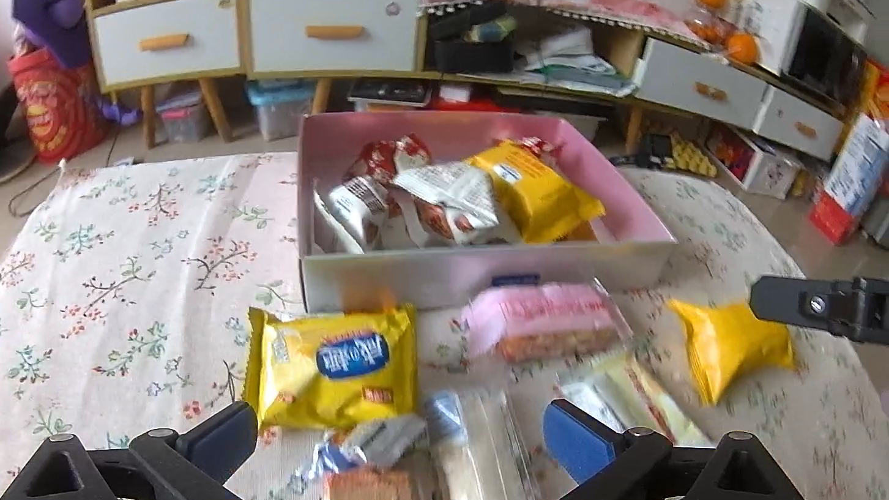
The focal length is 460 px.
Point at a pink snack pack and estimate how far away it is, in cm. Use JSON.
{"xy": [552, 320], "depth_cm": 23.9}
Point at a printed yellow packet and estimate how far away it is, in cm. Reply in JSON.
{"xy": [341, 370], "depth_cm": 20.4}
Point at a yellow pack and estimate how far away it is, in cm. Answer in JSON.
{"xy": [546, 207], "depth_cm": 29.2}
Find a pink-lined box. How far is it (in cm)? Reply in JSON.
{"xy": [634, 246], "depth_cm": 26.6}
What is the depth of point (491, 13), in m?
0.83
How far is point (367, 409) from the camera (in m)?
0.20
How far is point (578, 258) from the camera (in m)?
0.26
